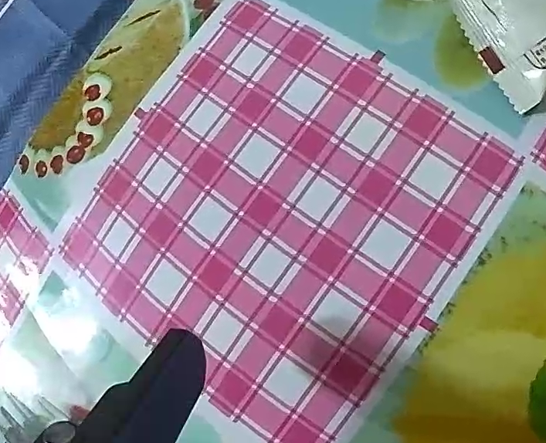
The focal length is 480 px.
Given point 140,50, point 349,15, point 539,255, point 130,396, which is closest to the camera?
point 130,396

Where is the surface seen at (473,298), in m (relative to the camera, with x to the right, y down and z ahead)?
(0.060, 0.024, 0.134)

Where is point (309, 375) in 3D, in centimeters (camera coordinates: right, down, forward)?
(1.0, 4.8, 14.2)

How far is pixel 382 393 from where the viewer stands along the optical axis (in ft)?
0.444

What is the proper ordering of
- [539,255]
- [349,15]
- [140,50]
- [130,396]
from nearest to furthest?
1. [130,396]
2. [539,255]
3. [349,15]
4. [140,50]

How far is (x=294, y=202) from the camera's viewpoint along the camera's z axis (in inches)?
6.04

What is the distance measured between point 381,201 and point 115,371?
11.1 centimetres

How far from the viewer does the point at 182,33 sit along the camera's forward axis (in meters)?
0.178

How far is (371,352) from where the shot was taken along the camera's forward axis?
13.9 cm

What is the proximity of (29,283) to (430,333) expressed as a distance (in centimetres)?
15.3

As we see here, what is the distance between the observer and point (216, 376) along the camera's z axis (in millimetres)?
149

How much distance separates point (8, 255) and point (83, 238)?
44mm

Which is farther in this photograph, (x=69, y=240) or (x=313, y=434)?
(x=69, y=240)

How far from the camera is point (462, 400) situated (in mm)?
129

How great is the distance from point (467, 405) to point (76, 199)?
0.516 feet

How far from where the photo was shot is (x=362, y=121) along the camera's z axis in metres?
0.152

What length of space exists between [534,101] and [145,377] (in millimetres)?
137

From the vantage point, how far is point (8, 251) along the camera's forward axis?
181 mm

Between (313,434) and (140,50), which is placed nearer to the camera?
(313,434)

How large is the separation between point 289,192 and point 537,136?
0.277 ft

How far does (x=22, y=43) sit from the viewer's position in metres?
0.204

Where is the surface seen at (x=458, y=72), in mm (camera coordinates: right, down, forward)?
(61, -51, 146)

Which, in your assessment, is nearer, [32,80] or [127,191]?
[127,191]
